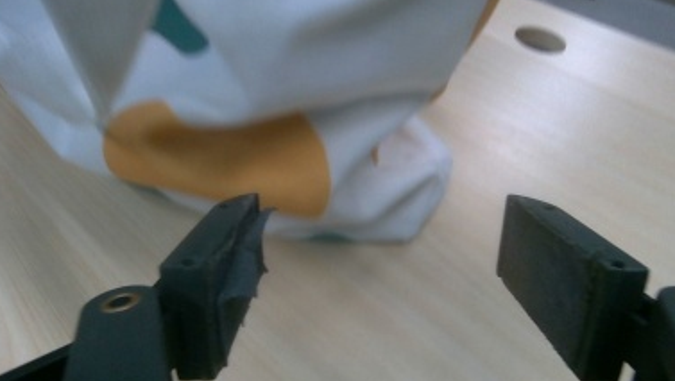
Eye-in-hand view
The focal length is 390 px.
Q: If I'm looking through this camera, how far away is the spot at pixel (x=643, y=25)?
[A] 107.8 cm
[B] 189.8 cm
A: [B]
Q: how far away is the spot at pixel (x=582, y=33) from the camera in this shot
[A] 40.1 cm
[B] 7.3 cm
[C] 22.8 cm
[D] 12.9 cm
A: [A]
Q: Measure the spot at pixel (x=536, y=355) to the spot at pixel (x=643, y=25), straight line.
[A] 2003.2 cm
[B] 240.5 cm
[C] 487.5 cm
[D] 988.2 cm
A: [B]
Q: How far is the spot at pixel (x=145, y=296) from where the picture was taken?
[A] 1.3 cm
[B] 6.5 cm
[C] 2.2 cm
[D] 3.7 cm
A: [B]
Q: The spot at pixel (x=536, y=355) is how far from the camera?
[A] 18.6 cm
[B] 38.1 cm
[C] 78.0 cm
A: [A]
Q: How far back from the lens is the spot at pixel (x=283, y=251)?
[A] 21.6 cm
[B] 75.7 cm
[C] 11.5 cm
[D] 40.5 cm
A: [A]
